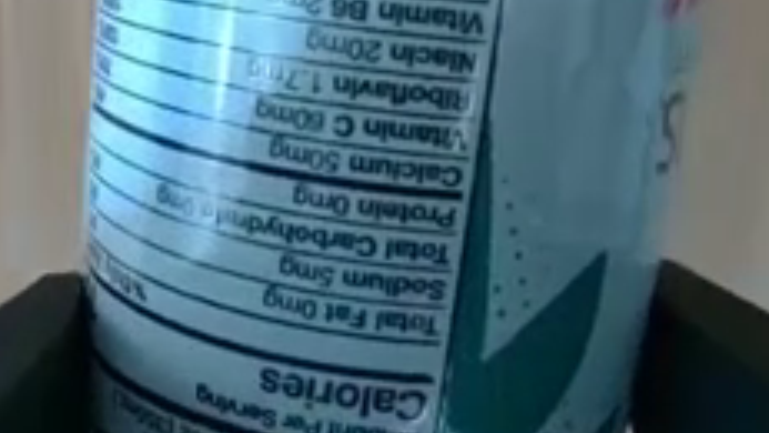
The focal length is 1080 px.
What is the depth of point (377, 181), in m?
0.080
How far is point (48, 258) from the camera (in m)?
0.161
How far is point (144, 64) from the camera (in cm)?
8.7
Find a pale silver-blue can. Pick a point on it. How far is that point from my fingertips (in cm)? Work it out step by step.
Where the fingertips would meet: at (357, 321), depth ~ 11.0 cm
Pale silver-blue can: at (347, 24), depth ~ 7.9 cm
Forward = object depth - fingertip depth = 7.9 - 11.0 = -3.1 cm
Right of the fingertips ~ -0.4 cm
Down from the fingertips ~ -2.7 cm
Straight-line distance = sqrt(forward**2 + right**2 + down**2) = sqrt((-3.1)**2 + (-0.4)**2 + (-2.7)**2) = 4.1 cm
